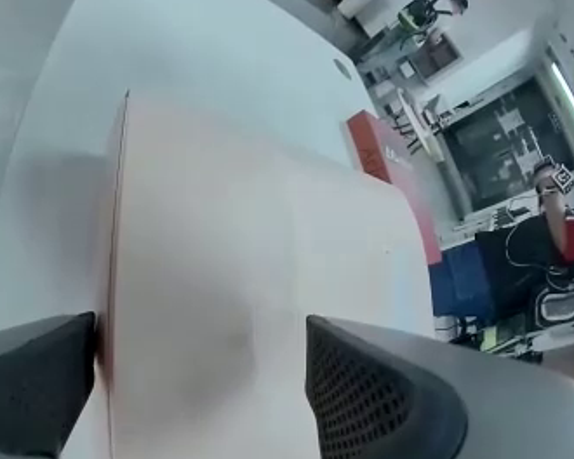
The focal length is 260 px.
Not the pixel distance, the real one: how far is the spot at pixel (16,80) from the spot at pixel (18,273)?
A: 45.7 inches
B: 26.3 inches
A
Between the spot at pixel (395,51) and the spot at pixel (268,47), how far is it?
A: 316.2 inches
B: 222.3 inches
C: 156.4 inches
C
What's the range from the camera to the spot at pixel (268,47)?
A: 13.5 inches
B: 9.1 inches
A
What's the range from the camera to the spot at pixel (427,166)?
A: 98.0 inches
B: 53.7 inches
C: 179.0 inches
C
